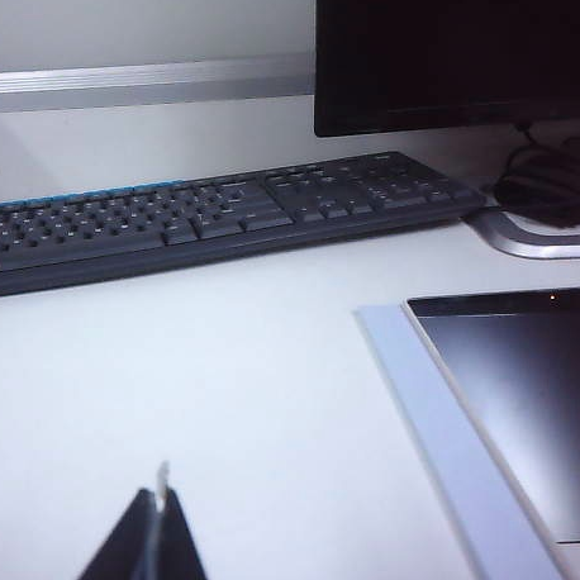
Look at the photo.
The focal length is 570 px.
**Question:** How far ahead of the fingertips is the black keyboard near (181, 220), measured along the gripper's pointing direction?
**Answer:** Roughly 32.5 cm.

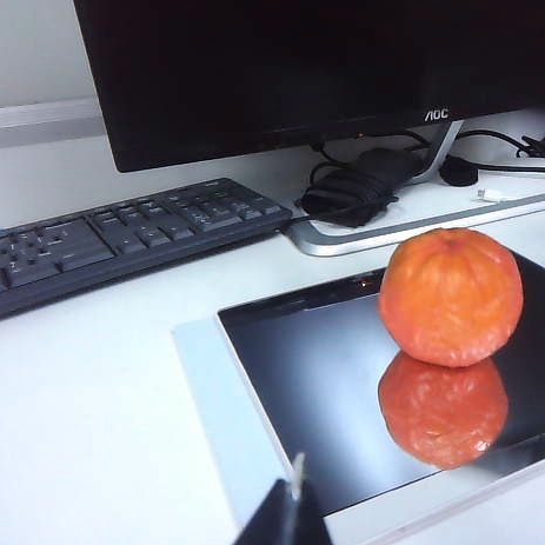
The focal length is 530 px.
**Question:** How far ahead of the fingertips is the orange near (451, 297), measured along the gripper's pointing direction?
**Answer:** Roughly 16.2 cm.

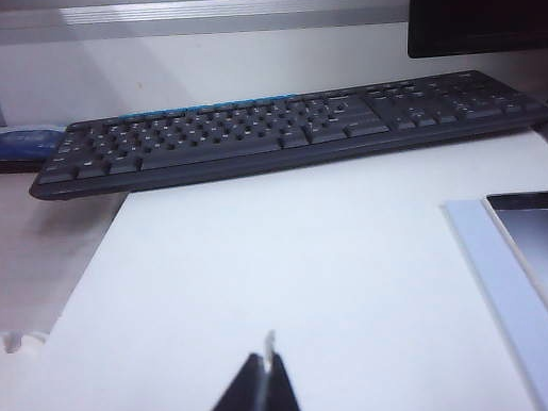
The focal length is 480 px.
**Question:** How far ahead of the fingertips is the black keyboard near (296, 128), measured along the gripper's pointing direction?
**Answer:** Roughly 32.6 cm.

